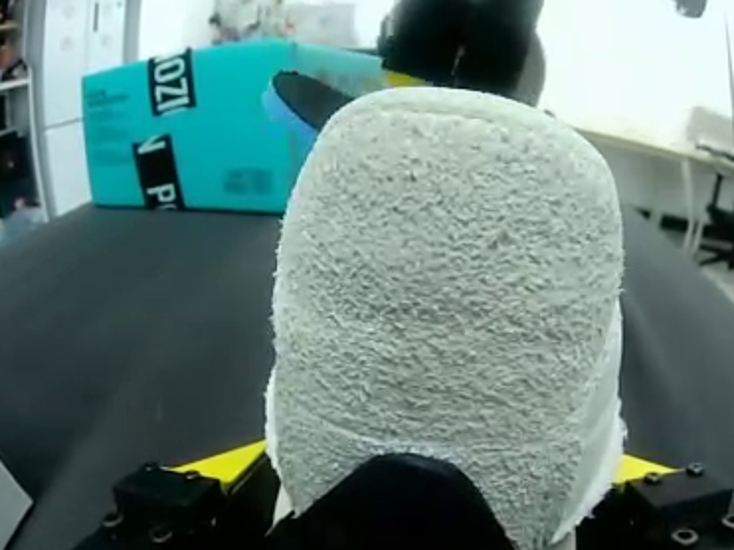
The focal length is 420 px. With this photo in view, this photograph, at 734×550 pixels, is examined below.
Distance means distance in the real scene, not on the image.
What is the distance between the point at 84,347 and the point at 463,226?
22.1 cm

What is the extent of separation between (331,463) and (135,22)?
3.697 metres

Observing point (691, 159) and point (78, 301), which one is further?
point (691, 159)

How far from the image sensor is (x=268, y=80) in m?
0.320

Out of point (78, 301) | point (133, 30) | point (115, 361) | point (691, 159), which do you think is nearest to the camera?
point (115, 361)

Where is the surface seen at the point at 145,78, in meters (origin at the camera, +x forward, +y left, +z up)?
(0.341, 0.226, 0.194)

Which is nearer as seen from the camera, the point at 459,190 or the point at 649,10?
the point at 459,190

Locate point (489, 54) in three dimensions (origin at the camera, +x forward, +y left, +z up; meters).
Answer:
(0.123, -0.039, 0.075)

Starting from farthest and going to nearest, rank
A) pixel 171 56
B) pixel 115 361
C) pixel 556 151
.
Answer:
pixel 171 56 > pixel 115 361 > pixel 556 151

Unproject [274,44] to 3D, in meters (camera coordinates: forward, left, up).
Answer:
(0.305, 0.083, 0.190)

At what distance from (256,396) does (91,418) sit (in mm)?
79

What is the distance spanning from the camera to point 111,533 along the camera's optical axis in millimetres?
56

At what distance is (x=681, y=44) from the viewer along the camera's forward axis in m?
2.171

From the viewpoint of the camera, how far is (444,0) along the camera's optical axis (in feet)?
0.379

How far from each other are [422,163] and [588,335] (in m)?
0.038

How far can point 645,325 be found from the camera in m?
0.215

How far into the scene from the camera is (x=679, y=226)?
2.820 meters

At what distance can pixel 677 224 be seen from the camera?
2.822 m

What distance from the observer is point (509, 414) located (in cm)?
6.0

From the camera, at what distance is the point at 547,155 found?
0.058 metres

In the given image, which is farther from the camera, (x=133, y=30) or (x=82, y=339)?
(x=133, y=30)

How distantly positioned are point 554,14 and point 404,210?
3.265 meters
